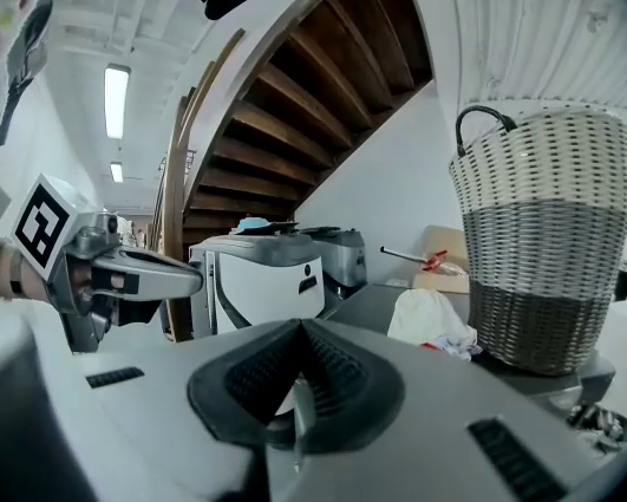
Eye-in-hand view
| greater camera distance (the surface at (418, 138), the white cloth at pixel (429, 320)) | the surface at (418, 138) |
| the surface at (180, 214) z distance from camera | 1187 millimeters |
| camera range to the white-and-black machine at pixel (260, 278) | 646 millimeters |
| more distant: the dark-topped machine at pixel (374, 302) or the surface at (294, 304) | the surface at (294, 304) |
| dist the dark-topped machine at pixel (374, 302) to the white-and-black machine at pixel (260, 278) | 420 millimeters |
